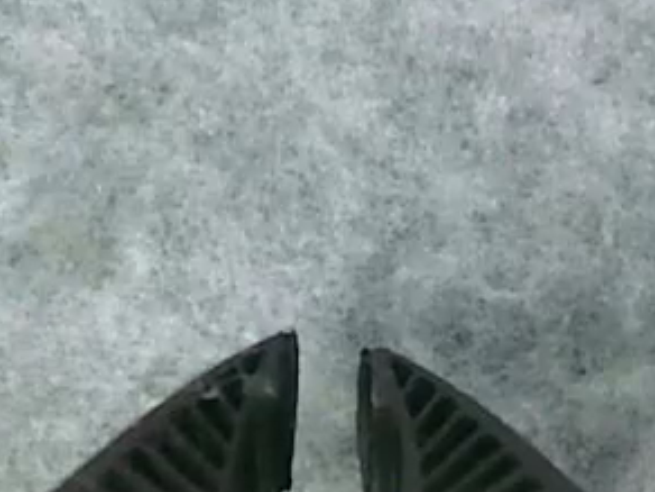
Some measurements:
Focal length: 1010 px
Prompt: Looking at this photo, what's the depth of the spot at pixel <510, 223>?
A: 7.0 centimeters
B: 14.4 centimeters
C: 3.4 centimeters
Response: B

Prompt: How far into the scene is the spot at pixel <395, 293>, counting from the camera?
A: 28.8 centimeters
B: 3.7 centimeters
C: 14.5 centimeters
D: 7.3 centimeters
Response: C

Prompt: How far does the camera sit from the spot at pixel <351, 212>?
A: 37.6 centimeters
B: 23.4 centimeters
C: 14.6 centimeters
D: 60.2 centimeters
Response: C

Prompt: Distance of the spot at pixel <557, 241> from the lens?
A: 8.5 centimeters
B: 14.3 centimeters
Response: B

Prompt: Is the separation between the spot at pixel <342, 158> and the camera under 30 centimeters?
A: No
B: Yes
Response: B

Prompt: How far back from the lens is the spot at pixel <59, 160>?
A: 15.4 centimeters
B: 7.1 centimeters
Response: A

